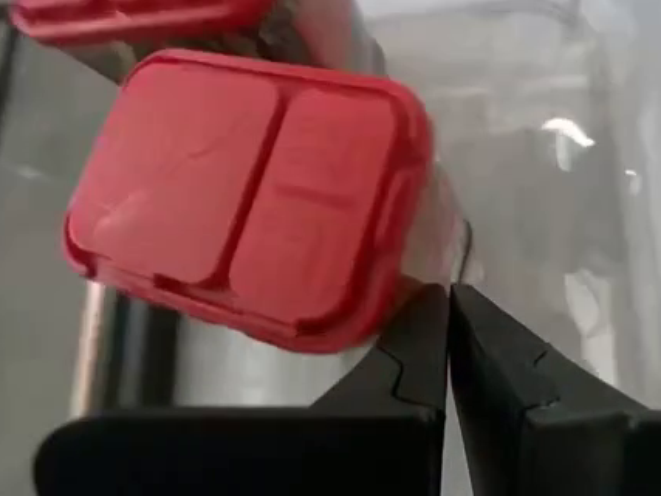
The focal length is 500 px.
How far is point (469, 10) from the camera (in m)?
0.184
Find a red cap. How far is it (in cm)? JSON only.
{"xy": [240, 214], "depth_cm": 8.7}
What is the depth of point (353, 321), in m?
0.083
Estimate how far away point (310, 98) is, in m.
0.089
